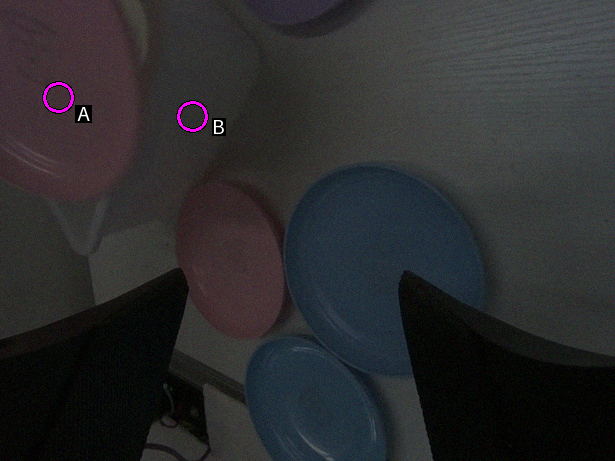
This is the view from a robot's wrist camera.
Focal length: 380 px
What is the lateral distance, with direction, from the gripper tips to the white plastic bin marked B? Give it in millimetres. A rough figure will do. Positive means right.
-106
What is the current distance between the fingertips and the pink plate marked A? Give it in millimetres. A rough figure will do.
238
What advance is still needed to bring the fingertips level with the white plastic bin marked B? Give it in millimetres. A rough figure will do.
236
